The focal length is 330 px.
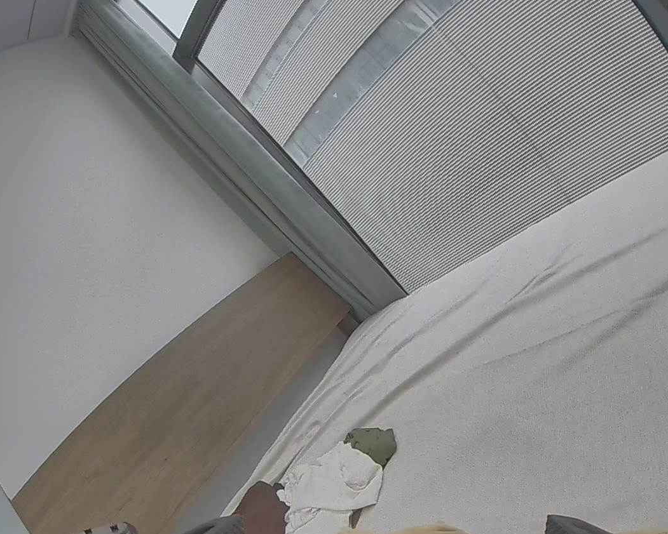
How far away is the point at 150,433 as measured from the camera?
0.849 m

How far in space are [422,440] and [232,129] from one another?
54.22 inches

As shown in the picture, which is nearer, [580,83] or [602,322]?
[602,322]

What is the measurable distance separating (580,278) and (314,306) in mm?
1095

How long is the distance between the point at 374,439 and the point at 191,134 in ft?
4.908

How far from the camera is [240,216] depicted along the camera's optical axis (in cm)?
157.9

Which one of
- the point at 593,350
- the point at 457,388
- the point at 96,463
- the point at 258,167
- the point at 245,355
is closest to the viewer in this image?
the point at 593,350

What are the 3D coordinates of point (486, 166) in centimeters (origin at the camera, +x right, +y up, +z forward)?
(50.7, 36.7, 107.8)

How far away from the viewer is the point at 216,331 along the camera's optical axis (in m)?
1.155

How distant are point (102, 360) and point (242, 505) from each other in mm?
678

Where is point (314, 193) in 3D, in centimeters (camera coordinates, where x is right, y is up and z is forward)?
(-8.4, 31.4, 145.0)

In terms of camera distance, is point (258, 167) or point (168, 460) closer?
point (168, 460)

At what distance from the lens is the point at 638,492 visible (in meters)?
0.149

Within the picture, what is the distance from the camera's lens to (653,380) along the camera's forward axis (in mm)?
221

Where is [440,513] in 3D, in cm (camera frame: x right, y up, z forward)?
(11.7, -28.1, 29.7)

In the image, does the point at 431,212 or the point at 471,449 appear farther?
the point at 431,212

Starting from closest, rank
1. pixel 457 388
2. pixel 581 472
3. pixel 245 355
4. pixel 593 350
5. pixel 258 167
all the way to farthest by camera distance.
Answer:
pixel 581 472 → pixel 593 350 → pixel 457 388 → pixel 245 355 → pixel 258 167

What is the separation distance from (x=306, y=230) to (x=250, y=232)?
0.327 metres

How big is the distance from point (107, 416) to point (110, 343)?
0.247m

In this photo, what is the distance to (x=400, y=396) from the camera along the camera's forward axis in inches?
24.55

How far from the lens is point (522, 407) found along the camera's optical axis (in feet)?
1.127

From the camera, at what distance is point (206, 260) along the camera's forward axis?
1.365 m

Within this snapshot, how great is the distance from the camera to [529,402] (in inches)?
13.44
